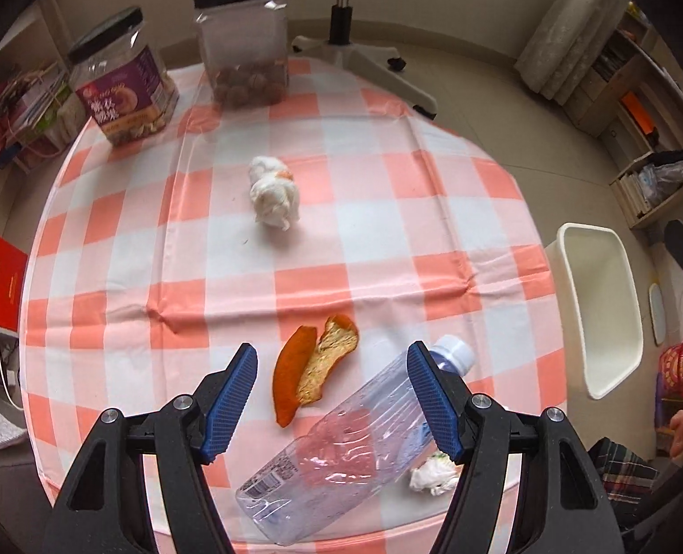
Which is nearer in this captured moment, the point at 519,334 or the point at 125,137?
the point at 519,334

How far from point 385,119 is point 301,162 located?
0.114 m

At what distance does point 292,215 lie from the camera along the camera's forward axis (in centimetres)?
19.5

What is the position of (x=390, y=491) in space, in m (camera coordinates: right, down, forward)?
(0.039, 0.163, 0.158)

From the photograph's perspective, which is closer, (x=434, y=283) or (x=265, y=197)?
(x=265, y=197)

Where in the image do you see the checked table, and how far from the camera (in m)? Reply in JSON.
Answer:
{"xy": [382, 261], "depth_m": 0.216}

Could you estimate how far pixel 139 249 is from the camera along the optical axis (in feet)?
0.651

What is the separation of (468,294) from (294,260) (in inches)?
5.77

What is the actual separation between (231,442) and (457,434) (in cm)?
16.8

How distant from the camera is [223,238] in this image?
21.0 centimetres

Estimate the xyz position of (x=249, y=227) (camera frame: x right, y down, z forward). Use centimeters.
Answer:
(-7.5, -4.1, 21.5)

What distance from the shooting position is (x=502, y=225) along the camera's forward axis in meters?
0.241

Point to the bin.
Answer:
(600, 305)

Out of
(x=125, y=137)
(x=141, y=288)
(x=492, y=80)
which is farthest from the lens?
(x=492, y=80)

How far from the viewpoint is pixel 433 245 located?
22.4 centimetres

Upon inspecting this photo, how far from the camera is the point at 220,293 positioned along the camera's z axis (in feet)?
0.640

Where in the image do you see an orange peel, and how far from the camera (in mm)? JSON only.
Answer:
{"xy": [314, 369], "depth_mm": 178}

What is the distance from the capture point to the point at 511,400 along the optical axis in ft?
0.616

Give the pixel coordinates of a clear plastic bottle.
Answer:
(351, 451)

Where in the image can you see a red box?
(1, 281)

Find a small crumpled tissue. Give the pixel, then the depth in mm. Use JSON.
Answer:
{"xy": [433, 474], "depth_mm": 143}

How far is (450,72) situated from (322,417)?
1.189 m

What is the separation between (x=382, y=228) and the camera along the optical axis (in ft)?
0.741
